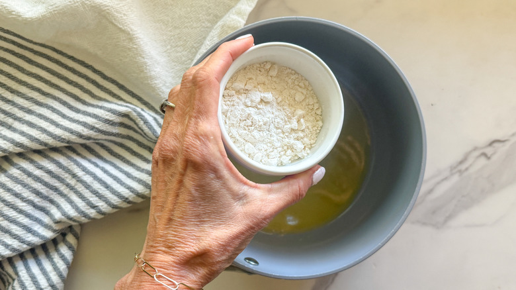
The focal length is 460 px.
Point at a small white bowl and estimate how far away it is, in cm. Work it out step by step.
Position in the image: (320, 90)
Edges: (287, 44), (298, 172)
Apparent span = √((298 − 287)² + (172 − 44)²) = 128 px
Physical span ≈ 9.0 cm
Distance = focal length × physical span / apparent span = 460 × 9.0 / 128 = 32.3 cm
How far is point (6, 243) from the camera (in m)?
0.356
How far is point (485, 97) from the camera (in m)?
0.419
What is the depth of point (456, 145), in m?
0.416
